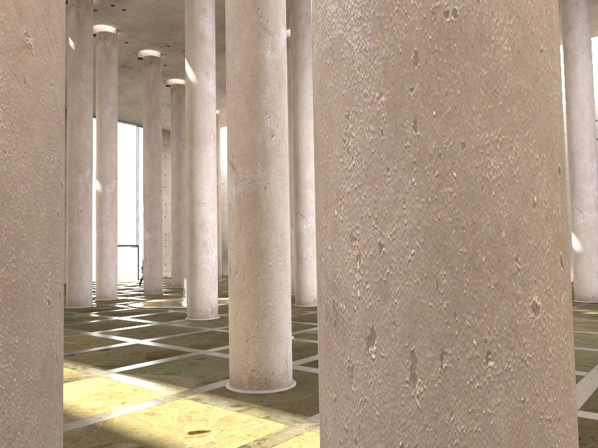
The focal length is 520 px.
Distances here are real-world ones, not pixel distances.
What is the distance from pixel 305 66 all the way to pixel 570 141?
854 cm

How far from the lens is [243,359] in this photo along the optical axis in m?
6.25

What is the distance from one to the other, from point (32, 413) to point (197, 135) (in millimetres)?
11768

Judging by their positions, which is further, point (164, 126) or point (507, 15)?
point (164, 126)

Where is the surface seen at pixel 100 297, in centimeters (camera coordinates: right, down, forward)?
(-744, 276, 1938)

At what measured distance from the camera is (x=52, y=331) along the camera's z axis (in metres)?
2.20

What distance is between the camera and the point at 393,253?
1.39 m

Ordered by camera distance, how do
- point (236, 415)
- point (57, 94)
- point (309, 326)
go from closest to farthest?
point (57, 94) < point (236, 415) < point (309, 326)

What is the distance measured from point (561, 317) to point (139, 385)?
6.19 metres

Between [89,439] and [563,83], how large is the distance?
25378 mm

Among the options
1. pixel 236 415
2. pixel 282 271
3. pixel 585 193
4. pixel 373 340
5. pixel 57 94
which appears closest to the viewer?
pixel 373 340

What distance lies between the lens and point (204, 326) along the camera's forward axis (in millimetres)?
11833

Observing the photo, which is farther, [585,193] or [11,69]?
[585,193]

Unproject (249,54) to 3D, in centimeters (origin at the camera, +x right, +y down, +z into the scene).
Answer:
(-61, -210, 641)

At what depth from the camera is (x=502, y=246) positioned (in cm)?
134

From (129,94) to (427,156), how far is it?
29557 millimetres

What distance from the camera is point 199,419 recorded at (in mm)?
5244

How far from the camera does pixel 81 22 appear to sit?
56.5 feet

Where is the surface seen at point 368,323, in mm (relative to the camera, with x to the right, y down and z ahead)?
(191, 275, 1431)

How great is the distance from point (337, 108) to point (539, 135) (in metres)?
0.57

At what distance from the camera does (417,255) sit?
136 centimetres

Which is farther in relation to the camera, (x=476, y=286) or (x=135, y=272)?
(x=135, y=272)

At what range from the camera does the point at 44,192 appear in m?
2.17
